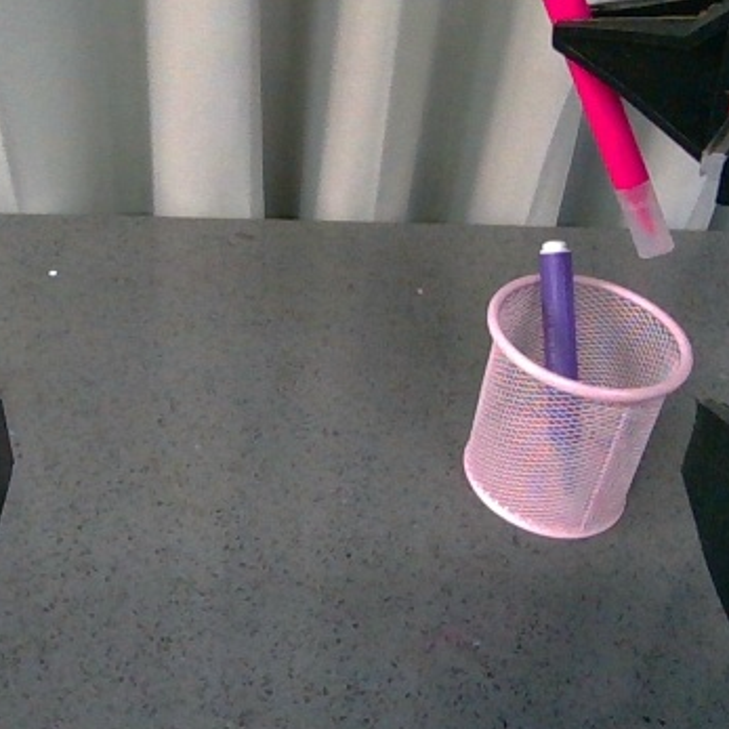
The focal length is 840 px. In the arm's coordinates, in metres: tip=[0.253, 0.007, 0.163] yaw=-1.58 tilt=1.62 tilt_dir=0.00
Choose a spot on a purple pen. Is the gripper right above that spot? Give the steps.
Purple pen: pixel (553, 257)
Spot straight below the gripper: below the picture
Error right in the picture: about 0.132 m
Error up in the picture: about 0.273 m
Picture right, in the arm's axes = (cos(yaw), sin(yaw)) = (cos(-1.58), sin(-1.58)) = (-0.009, -1.000)
Picture up, in the arm's axes = (-sin(yaw), cos(yaw)) = (1.000, -0.009)
Move = error right * picture right + error up * picture up = 0.132 * (-0.009, -1.000) + 0.273 * (1.000, -0.009) = (0.272, -0.134) m
Target = tip + move = (0.253, 0.007) + (0.272, -0.134) = (0.525, -0.127) m
Distance to move = sqrt(0.272^2 + (-0.134)^2) = 0.303 m
Lined up (within 0.02 m)? 0.303 >= 0.02, so no
